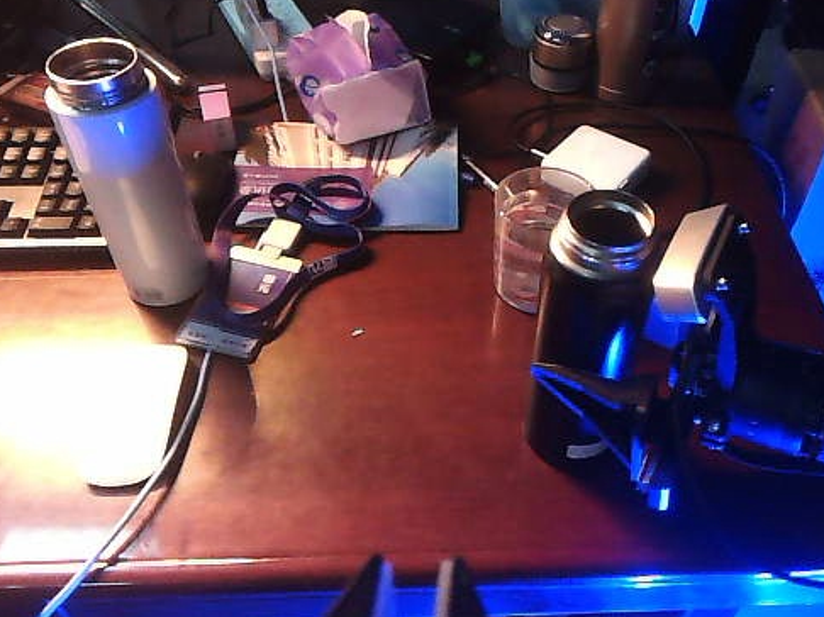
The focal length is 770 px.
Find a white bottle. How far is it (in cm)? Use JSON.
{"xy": [126, 175], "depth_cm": 51.8}
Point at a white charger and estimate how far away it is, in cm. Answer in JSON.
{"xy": [594, 158], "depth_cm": 72.1}
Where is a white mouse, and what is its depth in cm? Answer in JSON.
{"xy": [129, 411], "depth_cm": 53.0}
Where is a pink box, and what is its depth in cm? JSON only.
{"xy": [358, 82], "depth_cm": 70.3}
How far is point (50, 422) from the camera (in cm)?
52.7
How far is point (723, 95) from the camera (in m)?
0.86
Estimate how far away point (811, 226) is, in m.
0.83
